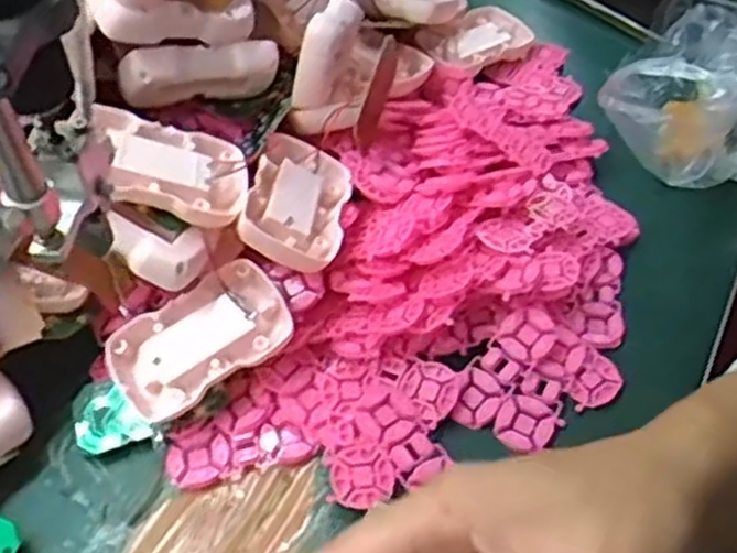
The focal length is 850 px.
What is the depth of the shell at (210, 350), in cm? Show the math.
Opposite edges: (120, 389), (277, 287)
Actual size ≈ 9.5 cm
Size in the image = √((277 - 120)² + (389 - 287)²) = 187 px
Distance from the camera = focal length × actual size / size in the image = 850 × 9.5 / 187 = 43.2 cm
